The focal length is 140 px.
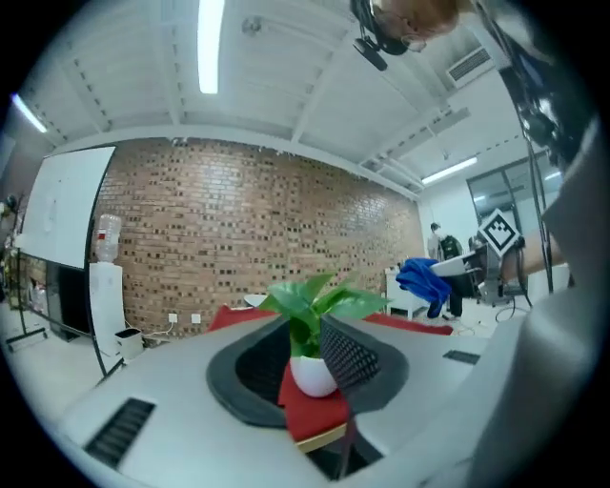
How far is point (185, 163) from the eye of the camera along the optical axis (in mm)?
1678

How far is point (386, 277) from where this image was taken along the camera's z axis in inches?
118.54

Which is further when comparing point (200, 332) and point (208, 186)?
point (208, 186)

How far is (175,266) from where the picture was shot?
1.48 meters

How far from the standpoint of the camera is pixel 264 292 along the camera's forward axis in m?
1.89

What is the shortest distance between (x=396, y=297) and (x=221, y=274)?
3.35 m

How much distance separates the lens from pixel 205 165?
1.80 metres

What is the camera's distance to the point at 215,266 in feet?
5.54

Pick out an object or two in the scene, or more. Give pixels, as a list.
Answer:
- flower pot (313,376)

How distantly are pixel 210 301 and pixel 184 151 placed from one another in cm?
233.5

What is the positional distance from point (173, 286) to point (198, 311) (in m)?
0.45

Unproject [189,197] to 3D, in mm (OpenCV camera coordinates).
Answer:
(-1643, -601, 1661)

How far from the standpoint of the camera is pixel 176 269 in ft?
4.85

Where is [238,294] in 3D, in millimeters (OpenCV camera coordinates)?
(-895, 719, 1744)

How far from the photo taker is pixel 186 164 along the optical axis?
168.1 centimetres

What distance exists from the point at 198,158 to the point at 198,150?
0.18 meters
